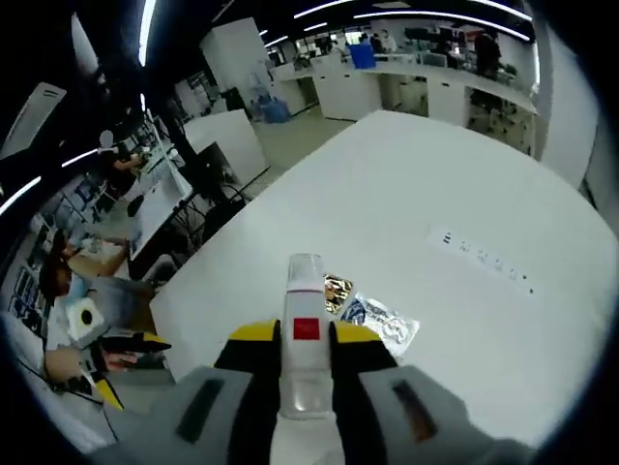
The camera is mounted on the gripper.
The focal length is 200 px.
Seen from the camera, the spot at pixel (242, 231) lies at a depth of 501 mm.
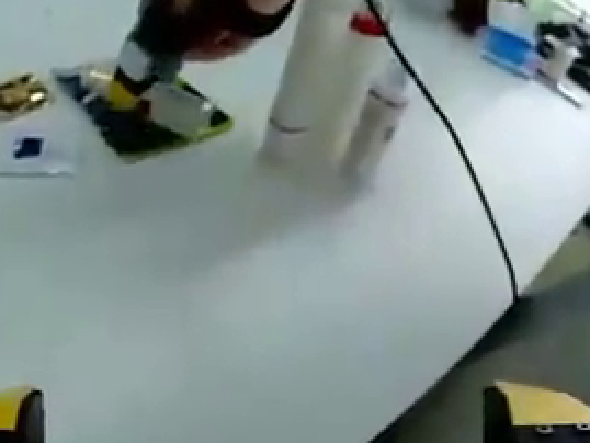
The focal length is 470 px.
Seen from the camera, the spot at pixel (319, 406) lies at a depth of 241 mm.
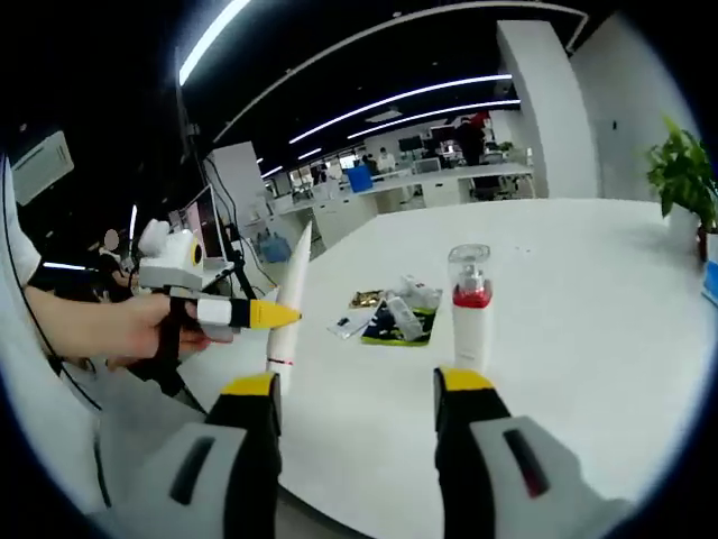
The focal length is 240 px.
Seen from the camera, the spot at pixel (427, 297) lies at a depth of 394 mm.
